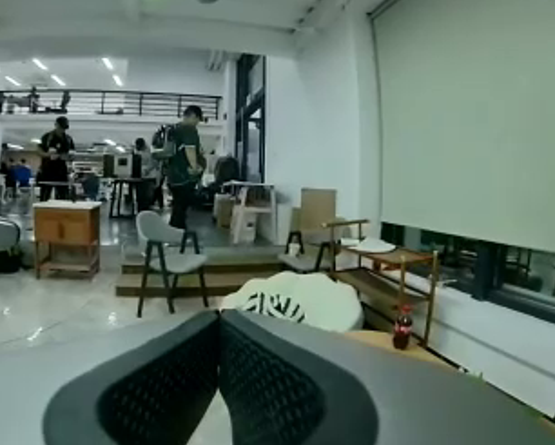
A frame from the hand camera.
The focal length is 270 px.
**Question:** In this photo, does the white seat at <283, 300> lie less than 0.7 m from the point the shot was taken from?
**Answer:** no

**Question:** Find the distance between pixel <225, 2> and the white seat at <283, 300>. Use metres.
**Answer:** 2.74

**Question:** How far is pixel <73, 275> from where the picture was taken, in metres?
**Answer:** 2.37

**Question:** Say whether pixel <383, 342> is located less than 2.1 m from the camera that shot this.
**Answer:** yes

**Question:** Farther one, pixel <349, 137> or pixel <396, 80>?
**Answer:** pixel <349, 137>

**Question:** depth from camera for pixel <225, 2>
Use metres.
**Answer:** 2.20

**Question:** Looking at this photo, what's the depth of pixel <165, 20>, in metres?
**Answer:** 2.34

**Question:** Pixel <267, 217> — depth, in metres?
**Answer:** 3.55

